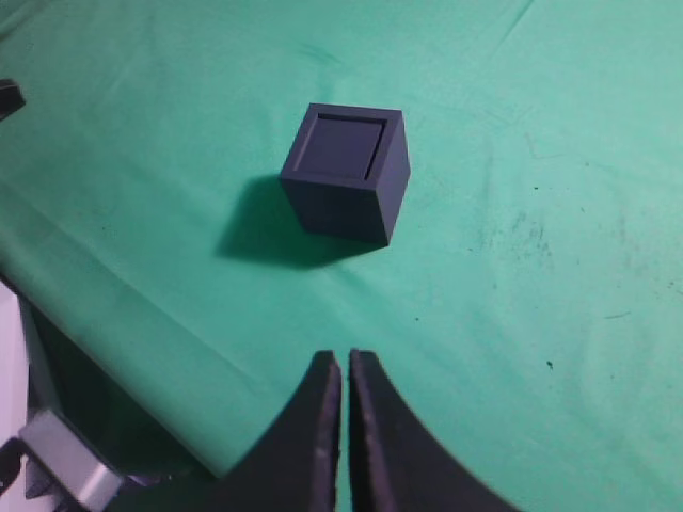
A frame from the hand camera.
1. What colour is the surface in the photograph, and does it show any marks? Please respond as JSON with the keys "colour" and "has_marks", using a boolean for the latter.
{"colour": "green", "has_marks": true}
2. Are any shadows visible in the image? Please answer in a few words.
Yes, on the green surface.
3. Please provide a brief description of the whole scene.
A dark, box-shaped object with a square recessed top rests on a green surface that bears some dark marks. Two dark gripper fingers extend into view from the bottom edge. Other items are partly visible along the left side, beyond the edge of the green surface.
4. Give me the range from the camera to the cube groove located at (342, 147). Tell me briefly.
About 16.1 inches.
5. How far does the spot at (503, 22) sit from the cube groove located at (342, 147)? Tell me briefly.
Around 10.8 inches, point to point.
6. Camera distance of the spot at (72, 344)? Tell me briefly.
About 18.8 inches from the camera.
